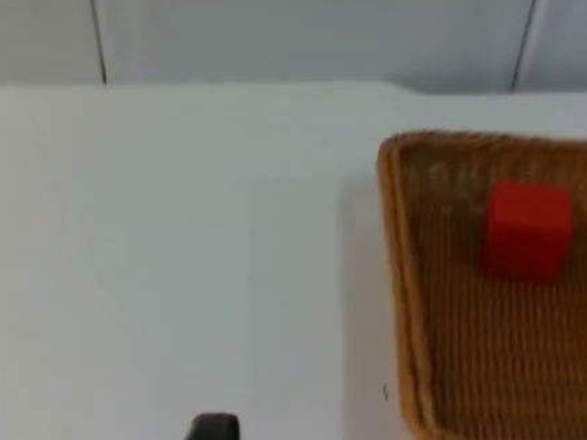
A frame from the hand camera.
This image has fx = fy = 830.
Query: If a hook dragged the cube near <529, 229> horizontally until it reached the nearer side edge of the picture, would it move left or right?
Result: Right.
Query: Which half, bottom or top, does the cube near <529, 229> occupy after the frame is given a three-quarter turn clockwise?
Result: Top.
